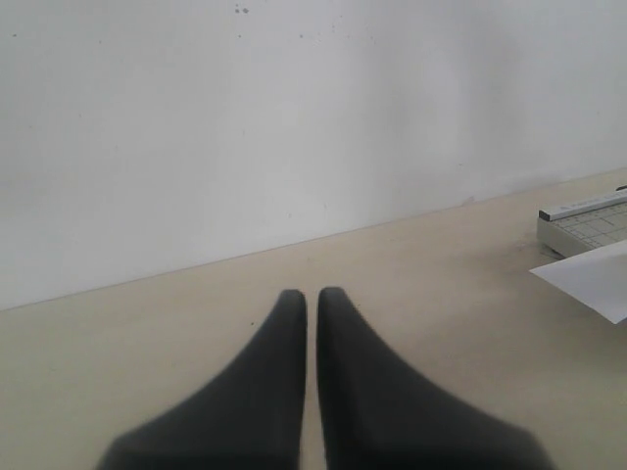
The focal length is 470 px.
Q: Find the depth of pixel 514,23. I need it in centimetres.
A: Depth: 63.8cm.
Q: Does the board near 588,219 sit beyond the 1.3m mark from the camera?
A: no
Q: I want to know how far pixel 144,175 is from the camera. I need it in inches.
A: It's roughly 24.5in from the lens.
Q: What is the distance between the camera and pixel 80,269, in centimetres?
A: 65.5cm or so.
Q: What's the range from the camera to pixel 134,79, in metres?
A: Maybe 0.575m.
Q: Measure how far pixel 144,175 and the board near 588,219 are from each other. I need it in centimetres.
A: roughly 55.4cm
